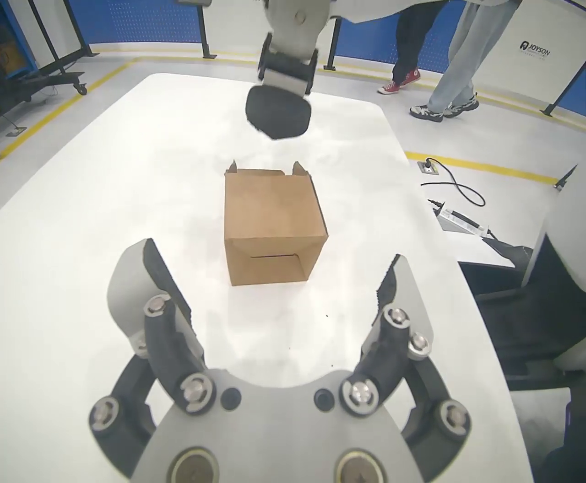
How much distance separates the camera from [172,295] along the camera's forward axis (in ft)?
0.29

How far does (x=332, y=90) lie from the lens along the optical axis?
6.984ft

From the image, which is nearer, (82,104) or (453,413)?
(453,413)

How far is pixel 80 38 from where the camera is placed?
2307mm

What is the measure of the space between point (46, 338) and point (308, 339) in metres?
0.23

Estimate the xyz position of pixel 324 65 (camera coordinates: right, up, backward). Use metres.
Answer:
(0.524, 2.136, -2.500)

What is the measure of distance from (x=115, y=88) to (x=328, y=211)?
263.3 centimetres

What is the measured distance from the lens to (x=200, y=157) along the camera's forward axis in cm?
34.8

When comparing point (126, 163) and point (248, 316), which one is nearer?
point (248, 316)

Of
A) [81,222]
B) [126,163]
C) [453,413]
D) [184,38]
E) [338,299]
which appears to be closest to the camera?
[453,413]

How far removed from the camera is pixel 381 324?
7.9 cm

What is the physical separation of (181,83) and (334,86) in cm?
225.3

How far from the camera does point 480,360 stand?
0.20 meters

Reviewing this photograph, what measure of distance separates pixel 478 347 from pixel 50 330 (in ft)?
1.36

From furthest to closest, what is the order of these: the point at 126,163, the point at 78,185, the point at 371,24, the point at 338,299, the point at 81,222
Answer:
1. the point at 371,24
2. the point at 126,163
3. the point at 78,185
4. the point at 81,222
5. the point at 338,299

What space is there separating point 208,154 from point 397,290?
35.3 cm

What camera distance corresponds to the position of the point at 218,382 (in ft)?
0.20

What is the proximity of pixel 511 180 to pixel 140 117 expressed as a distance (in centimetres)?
222.6

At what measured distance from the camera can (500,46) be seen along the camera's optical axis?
2111 millimetres

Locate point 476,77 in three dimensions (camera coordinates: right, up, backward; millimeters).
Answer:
(2403, 2065, -2432)

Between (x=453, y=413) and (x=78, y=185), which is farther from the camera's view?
(x=78, y=185)

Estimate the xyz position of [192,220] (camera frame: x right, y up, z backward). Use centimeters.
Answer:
(-10.8, 3.1, -27.2)

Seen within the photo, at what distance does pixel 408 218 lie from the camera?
316 millimetres
